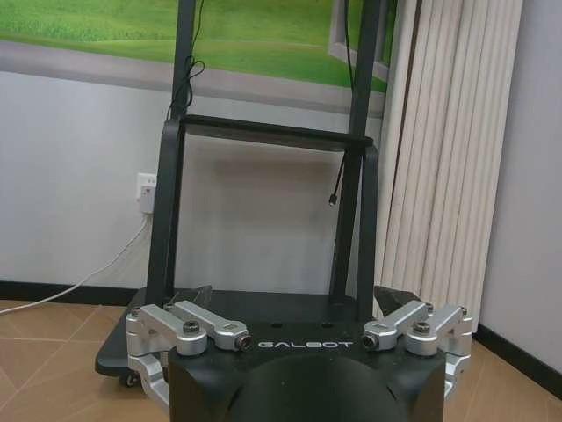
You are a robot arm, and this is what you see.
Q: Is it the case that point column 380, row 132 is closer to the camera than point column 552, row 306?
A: no
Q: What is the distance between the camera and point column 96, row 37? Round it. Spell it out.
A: ninety-nine centimetres
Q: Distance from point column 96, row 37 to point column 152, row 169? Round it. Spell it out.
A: forty-one centimetres
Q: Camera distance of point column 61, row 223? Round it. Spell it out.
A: one hundred five centimetres
